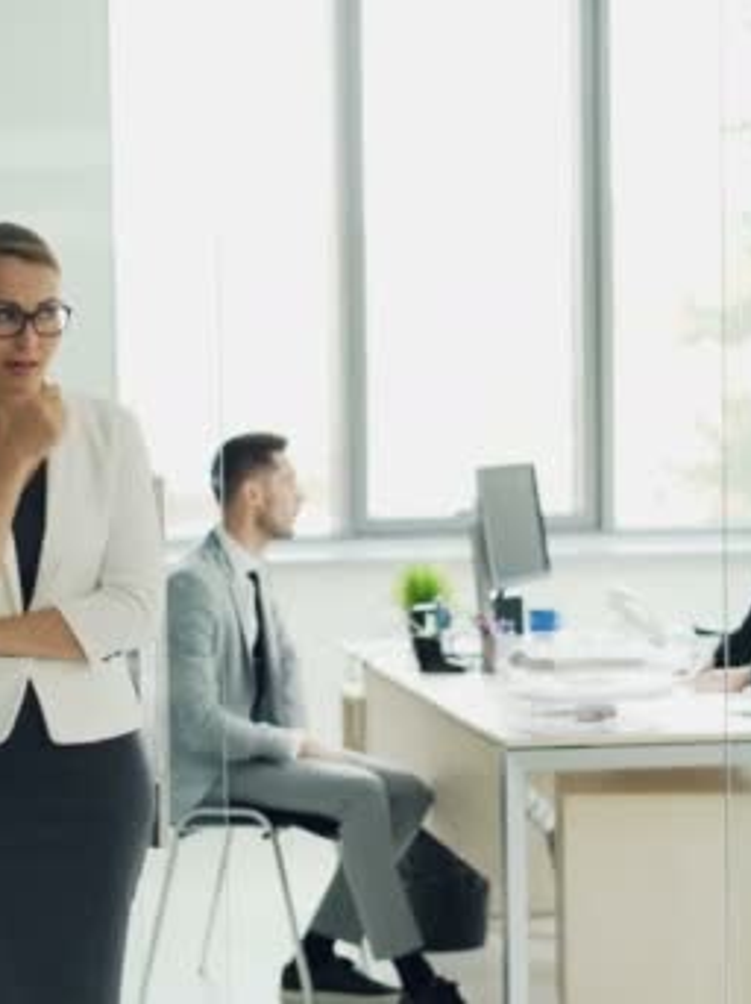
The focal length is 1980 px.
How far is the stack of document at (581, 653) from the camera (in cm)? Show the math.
Edge pixels: (510, 653), (653, 652)
Physical size ~ 32.1 cm
Size in pixels = sqrt((653 - 510)**2 + (653 - 652)**2) = 143 px
Distance from the camera = focal length * physical size / size in pixels = 1980 * 32.1 / 143 = 444.5 cm
